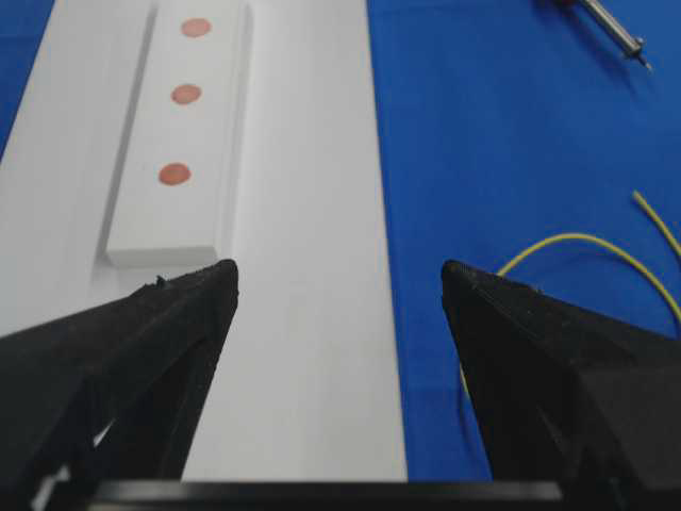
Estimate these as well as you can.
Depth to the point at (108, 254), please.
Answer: The depth is 0.355 metres.
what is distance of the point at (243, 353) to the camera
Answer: Somewhere near 0.332 metres.
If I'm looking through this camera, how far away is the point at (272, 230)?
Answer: It's roughly 0.390 metres from the lens.
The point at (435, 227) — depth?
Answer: Around 0.369 metres.
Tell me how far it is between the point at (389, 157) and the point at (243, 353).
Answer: Around 0.152 metres, point to point.
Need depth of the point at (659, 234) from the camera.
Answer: About 0.351 metres.
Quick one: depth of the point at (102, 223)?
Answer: Depth: 0.388 metres.
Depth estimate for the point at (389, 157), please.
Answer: 0.406 metres from the camera.
